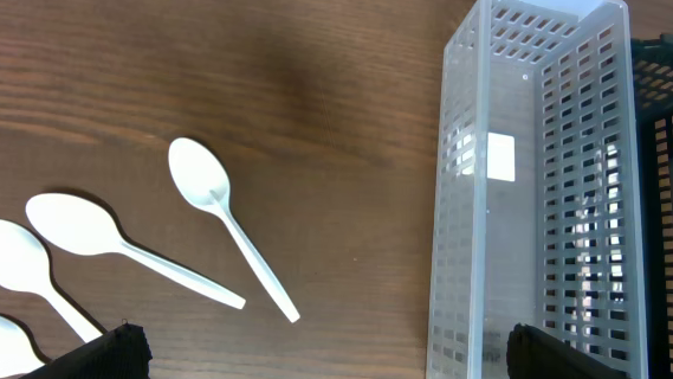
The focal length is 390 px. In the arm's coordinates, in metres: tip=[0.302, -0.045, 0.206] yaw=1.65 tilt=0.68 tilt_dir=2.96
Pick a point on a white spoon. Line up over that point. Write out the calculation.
White spoon: pixel (69, 219)
Going straight down, the gripper lands at: (265, 305)
Error right in the image ~ -0.149 m
Error up in the image ~ 0.062 m
Image right, in the arm's axes = (cos(yaw), sin(yaw)) = (cos(1.65), sin(1.65)) = (-0.079, 0.997)
Image up, in the arm's axes = (-sin(yaw), cos(yaw)) = (-0.997, -0.079)
Move = error right * image right + error up * image up = -0.149 * (-0.079, 0.997) + 0.062 * (-0.997, -0.079) = (-0.050, -0.153) m
New position = tip + move = (0.302, -0.045) + (-0.050, -0.153) = (0.252, -0.198) m
Distance to move = sqrt((-0.050)**2 + (-0.153)**2) = 0.161 m
Lined up before the move (within 0.02 m)? 0.161 >= 0.02, so no
